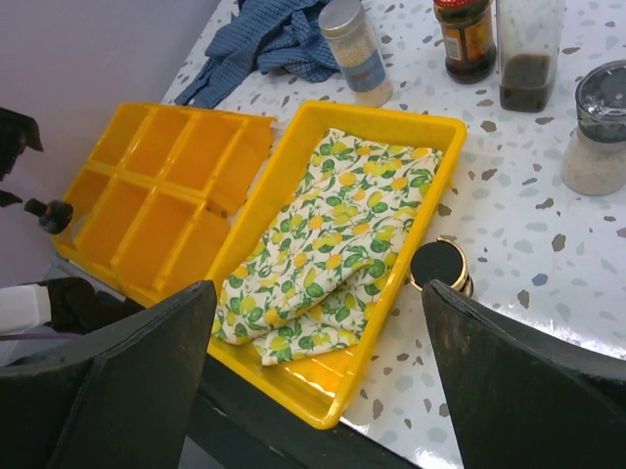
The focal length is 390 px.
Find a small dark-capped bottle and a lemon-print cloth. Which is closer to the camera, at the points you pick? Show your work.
Small dark-capped bottle: pixel (440, 264), depth ≈ 27.6 cm
Lemon-print cloth: pixel (341, 225), depth ≈ 48.2 cm
Comparison: 27.6 < 48.2
Closer to the camera: small dark-capped bottle
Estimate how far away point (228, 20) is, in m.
0.865
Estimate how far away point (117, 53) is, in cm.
78.2
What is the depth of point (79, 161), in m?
0.777
